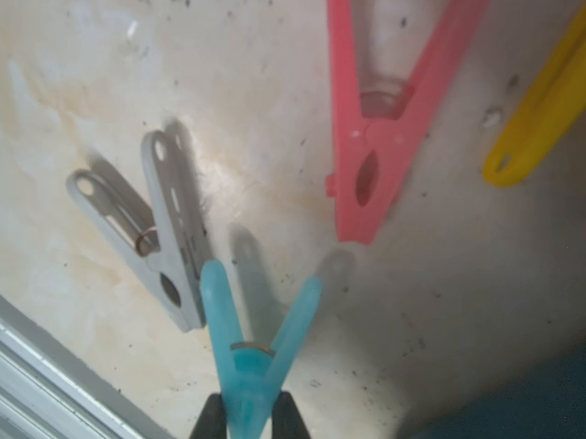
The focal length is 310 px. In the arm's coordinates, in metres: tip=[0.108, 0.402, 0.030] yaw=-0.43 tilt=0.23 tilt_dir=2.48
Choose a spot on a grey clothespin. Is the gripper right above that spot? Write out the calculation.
Grey clothespin: pixel (160, 237)
Where the gripper would land: (253, 392)
Gap right in the picture: about -0.028 m
Gap up in the picture: about 0.045 m
Picture right, in the arm's axes = (cos(yaw), sin(yaw)) = (cos(-0.43), sin(-0.43)) = (0.909, -0.417)
Picture up, in the arm's axes = (-sin(yaw), cos(yaw)) = (0.417, 0.909)
Move = gap right * picture right + gap up * picture up = -0.028 * (0.909, -0.417) + 0.045 * (0.417, 0.909) = (-0.007, 0.053) m
Target = tip + move = (0.108, 0.402) + (-0.007, 0.053) = (0.101, 0.455) m
Distance to move = sqrt((-0.007)^2 + 0.053^2) = 0.053 m
Lined up (within 0.02 m)? 0.053 >= 0.02, so no
